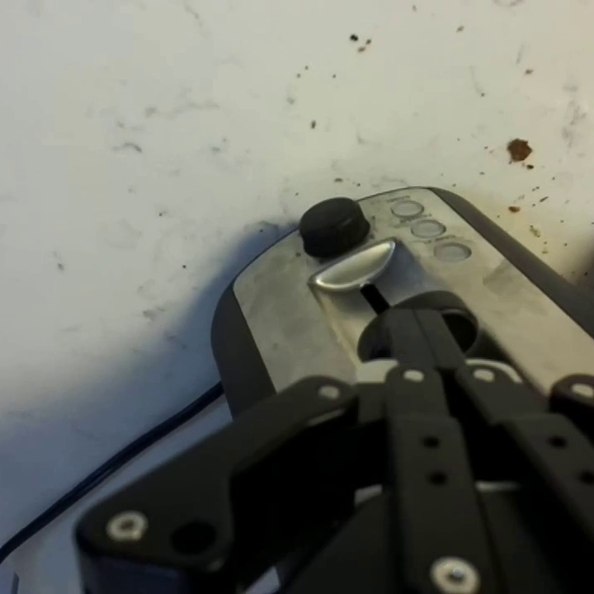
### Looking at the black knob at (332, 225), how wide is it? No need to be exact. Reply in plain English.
The black knob at (332, 225) is approximately 3 cm in width.

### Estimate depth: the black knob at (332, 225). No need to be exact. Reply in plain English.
The black knob at (332, 225) has a depth from the camera of 24 cm.

